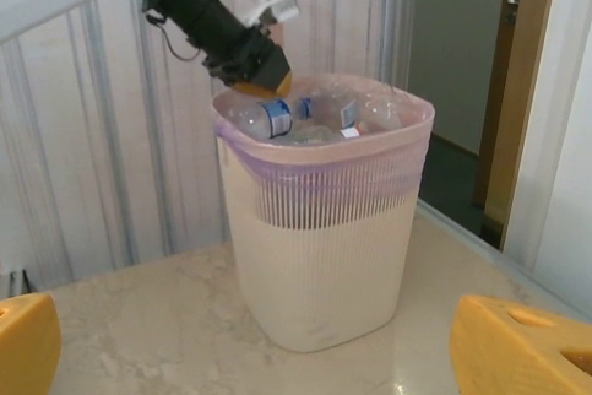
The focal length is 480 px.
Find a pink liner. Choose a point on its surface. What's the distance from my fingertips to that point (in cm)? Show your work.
Where the fingertips would meet: at (254, 317), depth ≈ 9.4 cm
Pink liner: at (266, 164), depth ≈ 51.0 cm
Forward = object depth − fingertip depth = 51.0 − 9.4 = 41.6 cm
Right of the fingertips ≈ 1.6 cm
Down from the fingertips ≈ -1.1 cm
Distance = √(forward² + right² + down²) = √(41.6² + 1.6² + (-1.1)²) = 41.6 cm
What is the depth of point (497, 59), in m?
2.073
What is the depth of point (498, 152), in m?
0.848
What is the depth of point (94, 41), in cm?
73.3
